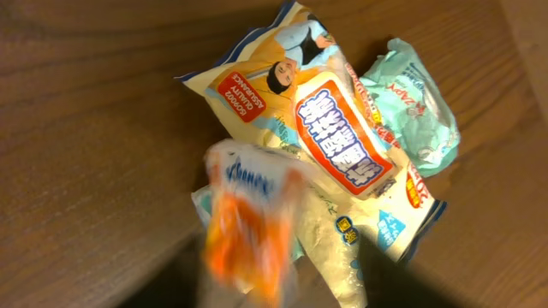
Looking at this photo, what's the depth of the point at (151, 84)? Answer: The camera sees the point at (151, 84) at a depth of 19.8 cm.
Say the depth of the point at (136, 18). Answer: From the lens, the point at (136, 18) is about 19.8 cm away.
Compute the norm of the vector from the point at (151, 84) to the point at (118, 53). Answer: The distance from the point at (151, 84) to the point at (118, 53) is 2.9 cm.
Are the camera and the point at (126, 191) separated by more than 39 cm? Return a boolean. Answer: False
